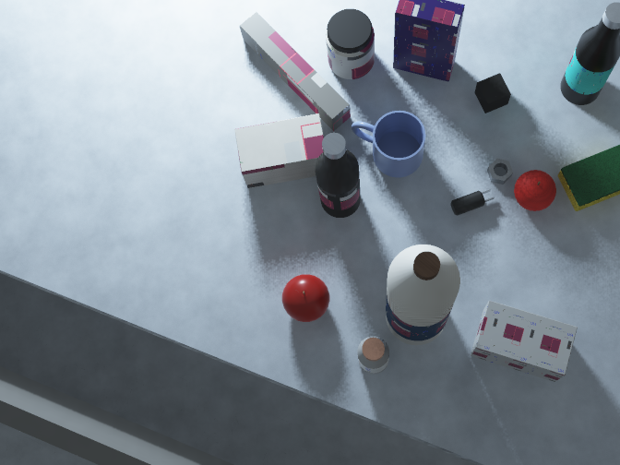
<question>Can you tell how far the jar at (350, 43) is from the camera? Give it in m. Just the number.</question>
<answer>1.37</answer>
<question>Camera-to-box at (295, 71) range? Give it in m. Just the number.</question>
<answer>1.43</answer>
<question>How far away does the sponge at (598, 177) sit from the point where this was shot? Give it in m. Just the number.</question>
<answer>1.37</answer>
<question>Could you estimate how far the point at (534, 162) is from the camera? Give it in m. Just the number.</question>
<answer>1.41</answer>
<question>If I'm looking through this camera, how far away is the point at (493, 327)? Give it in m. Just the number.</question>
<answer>1.27</answer>
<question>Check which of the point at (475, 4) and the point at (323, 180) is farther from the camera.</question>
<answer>point at (475, 4)</answer>
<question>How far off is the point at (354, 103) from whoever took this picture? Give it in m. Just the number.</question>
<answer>1.46</answer>
